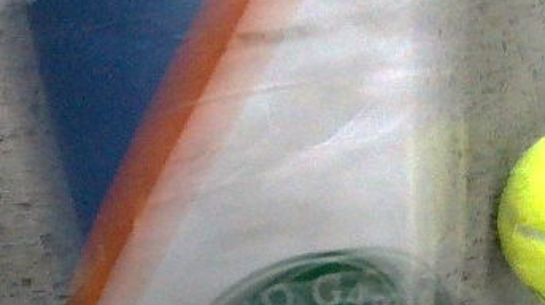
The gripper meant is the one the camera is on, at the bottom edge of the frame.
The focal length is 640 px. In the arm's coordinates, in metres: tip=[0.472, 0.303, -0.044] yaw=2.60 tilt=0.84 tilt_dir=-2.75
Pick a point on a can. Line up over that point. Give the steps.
Can: pixel (297, 161)
Spot straight below the gripper: (130, 275)
Offset right in the picture ~ -0.020 m, after correcting for the viewing angle (in raw pixels, the point is right of the landing spot)
Offset up in the picture ~ 0.017 m
Picture right, in the arm's axes = (cos(yaw), sin(yaw)) = (cos(2.60), sin(2.60)) = (-0.857, 0.516)
Picture up, in the arm's axes = (-sin(yaw), cos(yaw)) = (-0.516, -0.857)
Move = offset right * picture right + offset up * picture up = -0.020 * (-0.857, 0.516) + 0.017 * (-0.516, -0.857) = (0.008, -0.025) m
Goal = tip + move = (0.472, 0.303) + (0.008, -0.025) = (0.480, 0.278) m
Distance to move = sqrt(0.008**2 + (-0.025)**2) = 0.026 m
Lined up to begin with (within 0.02 m)? 0.026 >= 0.02, so no
